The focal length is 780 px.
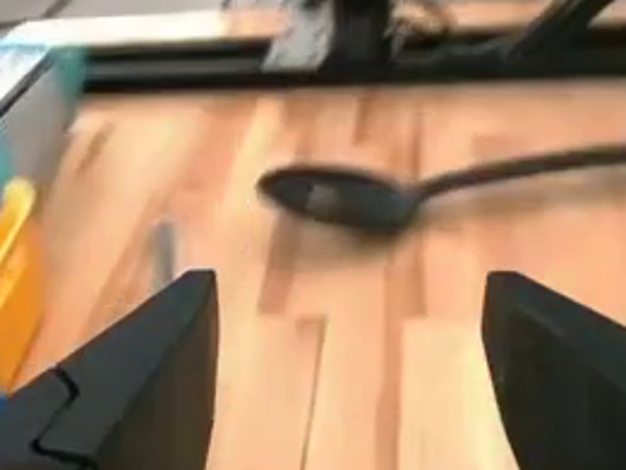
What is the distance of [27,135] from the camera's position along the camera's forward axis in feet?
1.68

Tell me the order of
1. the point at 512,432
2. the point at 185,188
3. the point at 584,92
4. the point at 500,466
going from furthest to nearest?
the point at 584,92, the point at 185,188, the point at 500,466, the point at 512,432

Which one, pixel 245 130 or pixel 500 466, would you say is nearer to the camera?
pixel 500 466

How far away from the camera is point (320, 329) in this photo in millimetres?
451

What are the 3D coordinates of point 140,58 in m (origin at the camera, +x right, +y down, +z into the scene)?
(-0.166, -0.169, 0.730)

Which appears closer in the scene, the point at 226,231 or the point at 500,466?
the point at 500,466

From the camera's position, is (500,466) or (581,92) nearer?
(500,466)

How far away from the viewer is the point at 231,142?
619mm

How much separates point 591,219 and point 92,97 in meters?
0.45

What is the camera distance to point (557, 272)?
46.9 centimetres

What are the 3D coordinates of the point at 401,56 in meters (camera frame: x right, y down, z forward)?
(0.077, -0.157, 0.674)

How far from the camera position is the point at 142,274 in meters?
0.50

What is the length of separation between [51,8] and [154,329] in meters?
3.29

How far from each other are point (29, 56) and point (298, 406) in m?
0.34

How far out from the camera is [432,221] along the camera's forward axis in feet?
1.69

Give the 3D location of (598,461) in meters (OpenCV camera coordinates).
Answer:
(0.028, 0.022, 0.080)

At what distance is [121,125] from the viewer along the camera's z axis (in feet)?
2.15

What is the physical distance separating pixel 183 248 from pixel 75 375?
450 mm

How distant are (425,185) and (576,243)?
0.10 metres

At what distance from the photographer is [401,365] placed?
425 millimetres

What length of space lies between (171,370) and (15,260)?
0.38m

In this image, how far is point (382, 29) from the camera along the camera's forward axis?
0.65m

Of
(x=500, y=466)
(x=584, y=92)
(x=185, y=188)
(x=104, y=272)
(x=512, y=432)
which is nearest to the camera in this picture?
(x=512, y=432)
